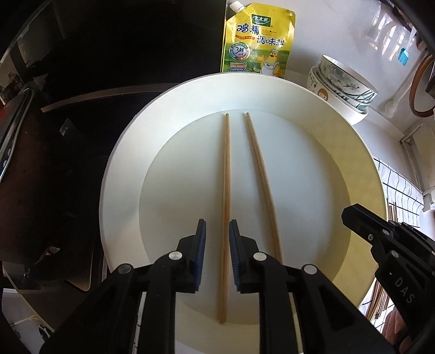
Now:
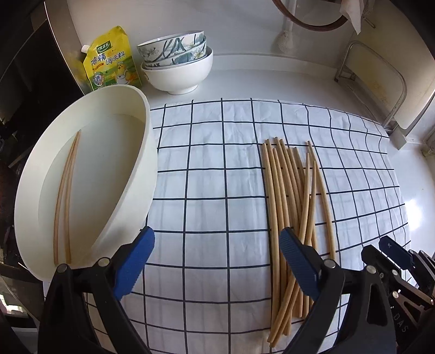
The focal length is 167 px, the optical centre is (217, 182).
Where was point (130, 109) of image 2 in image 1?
[319, 130]
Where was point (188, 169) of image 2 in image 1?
hidden
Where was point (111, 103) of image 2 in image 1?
[295, 107]
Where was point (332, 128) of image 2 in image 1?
[403, 194]
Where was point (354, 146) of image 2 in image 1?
[408, 208]
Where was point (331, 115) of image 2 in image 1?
[406, 184]
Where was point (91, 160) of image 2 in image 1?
[279, 175]
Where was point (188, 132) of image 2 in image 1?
hidden
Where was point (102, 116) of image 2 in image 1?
[269, 112]
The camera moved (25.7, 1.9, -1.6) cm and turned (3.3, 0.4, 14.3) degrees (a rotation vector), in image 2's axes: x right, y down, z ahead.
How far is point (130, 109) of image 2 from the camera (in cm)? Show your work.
Same point in image 1: (319, 130)
Lens distortion: too large to triangulate
Depth by eye ≈ 21.8 cm
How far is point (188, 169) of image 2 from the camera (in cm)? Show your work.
Same point in image 1: hidden, so can't triangulate
Depth by eye ≈ 21.1 cm
